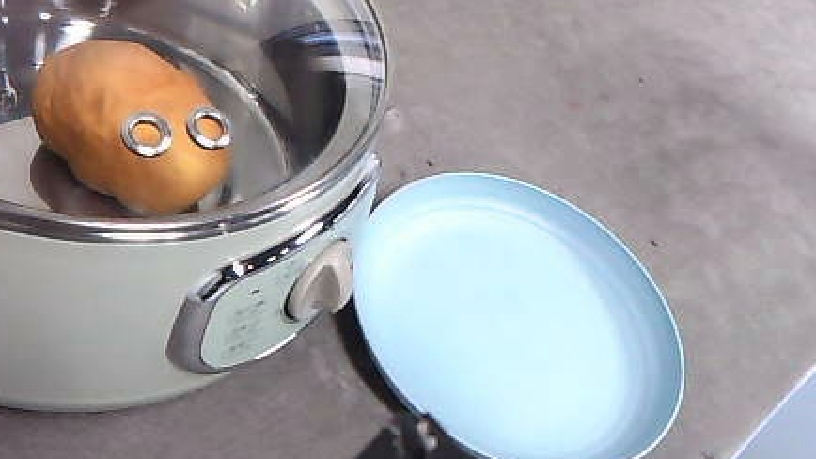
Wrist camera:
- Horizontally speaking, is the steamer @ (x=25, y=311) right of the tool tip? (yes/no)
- No
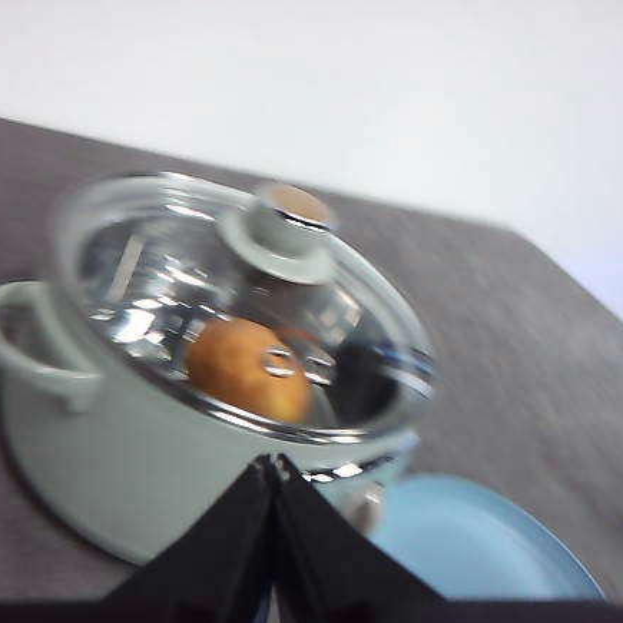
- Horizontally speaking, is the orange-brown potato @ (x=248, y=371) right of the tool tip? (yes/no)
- No
